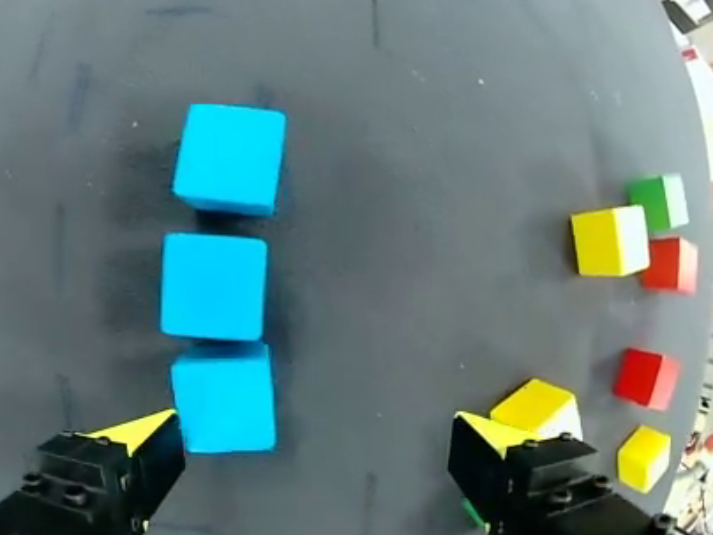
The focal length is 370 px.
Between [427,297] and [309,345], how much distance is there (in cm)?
5.1

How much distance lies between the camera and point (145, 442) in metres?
0.07

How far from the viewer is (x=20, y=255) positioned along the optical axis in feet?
0.35

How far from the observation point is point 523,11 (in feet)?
0.55

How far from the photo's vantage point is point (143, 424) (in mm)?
81

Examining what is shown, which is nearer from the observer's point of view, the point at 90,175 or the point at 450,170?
the point at 90,175

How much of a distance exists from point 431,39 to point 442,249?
0.10 metres

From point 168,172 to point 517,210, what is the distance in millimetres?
149

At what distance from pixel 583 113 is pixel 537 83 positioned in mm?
36

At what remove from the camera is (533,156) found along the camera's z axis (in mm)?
162

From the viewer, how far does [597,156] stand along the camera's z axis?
0.17 meters

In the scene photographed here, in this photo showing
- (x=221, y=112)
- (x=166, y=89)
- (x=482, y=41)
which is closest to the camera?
(x=221, y=112)

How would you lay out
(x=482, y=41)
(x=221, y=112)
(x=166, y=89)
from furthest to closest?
(x=482, y=41) > (x=166, y=89) > (x=221, y=112)

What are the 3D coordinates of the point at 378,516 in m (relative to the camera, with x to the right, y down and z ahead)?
(0.013, 0.114, 0.144)

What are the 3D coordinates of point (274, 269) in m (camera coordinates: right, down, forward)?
(-0.030, 0.001, 0.134)

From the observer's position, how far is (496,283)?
0.15m

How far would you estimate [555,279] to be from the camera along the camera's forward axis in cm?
16.3

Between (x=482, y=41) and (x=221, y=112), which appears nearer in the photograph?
(x=221, y=112)

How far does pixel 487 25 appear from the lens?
0.16 meters

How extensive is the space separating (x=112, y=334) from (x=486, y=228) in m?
0.16

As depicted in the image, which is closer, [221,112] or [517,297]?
[221,112]

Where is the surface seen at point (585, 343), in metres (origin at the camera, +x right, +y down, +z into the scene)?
(0.124, 0.039, 0.169)

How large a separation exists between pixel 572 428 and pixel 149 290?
0.18 metres
